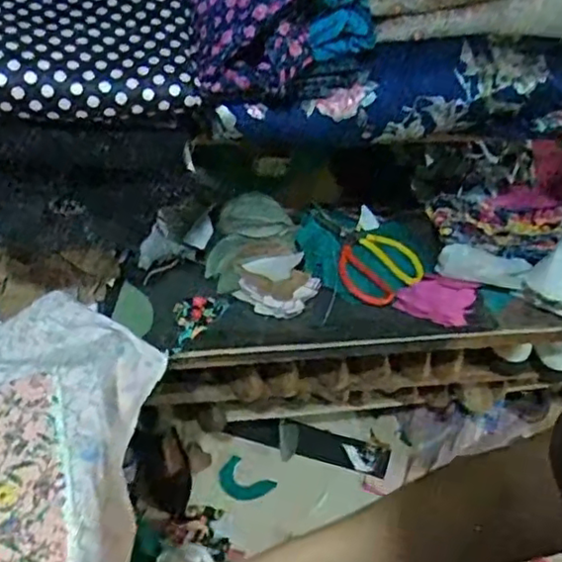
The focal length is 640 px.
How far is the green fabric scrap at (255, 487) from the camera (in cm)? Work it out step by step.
Edges: (221, 467), (264, 496)
Actual span ≈ 10.8 cm
Span in pixels = √((264 − 221)² + (496 − 467)²) = 52 px
Depth = focal length × actual span / span in pixels = 640 × 10.8 / 52 = 132.9 cm
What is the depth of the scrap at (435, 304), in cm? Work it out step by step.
Edges: (400, 290), (469, 312)
Actual span ≈ 10.2 cm
Span in pixels = √((469 − 400)² + (312 − 290)²) = 72 px
Depth = focal length × actual span / span in pixels = 640 × 10.2 / 72 = 90.7 cm
